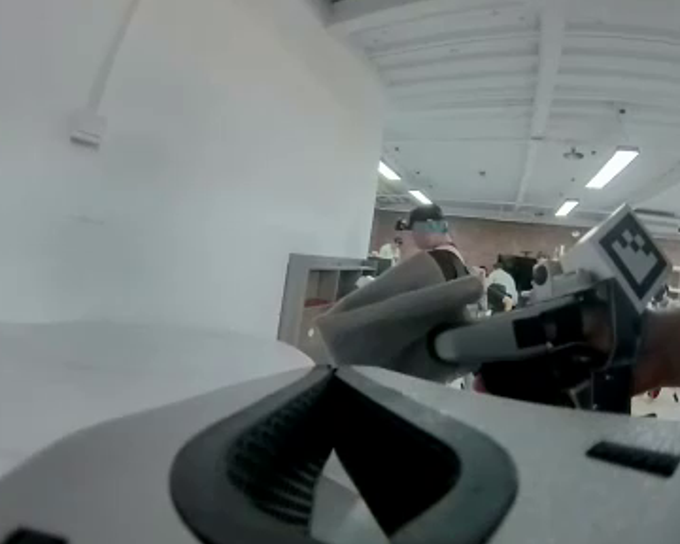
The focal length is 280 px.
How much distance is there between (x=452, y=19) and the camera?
139.5cm

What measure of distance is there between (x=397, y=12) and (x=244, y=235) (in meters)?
1.497

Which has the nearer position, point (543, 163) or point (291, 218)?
point (291, 218)

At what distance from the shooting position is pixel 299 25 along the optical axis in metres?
1.225

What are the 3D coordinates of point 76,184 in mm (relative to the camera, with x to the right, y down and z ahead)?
(-769, -230, 626)

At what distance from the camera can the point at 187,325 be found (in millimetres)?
1065

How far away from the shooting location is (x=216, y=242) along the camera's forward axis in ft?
3.662

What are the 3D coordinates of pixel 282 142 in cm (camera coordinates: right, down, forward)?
(-29.4, -65.1, 133.0)

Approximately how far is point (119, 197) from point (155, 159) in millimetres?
181

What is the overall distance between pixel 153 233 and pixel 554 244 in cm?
573.3

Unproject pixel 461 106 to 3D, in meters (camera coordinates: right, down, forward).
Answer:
(1.243, -1.635, 2.448)

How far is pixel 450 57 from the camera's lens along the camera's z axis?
1.780 metres

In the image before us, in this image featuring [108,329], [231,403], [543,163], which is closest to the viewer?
[231,403]

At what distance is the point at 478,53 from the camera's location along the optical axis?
5.483 ft

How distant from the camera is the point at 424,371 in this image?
0.666ft

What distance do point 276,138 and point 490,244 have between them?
4.611m

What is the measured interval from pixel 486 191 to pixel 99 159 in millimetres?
5442

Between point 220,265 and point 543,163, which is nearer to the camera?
point 220,265

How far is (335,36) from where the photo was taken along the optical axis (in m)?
1.517

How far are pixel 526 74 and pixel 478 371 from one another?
8.823ft

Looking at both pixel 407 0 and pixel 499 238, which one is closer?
pixel 407 0

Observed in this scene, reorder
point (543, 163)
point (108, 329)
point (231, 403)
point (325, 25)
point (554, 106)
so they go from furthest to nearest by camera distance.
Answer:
point (543, 163) > point (554, 106) > point (325, 25) > point (108, 329) > point (231, 403)

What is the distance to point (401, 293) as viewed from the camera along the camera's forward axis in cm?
19.3
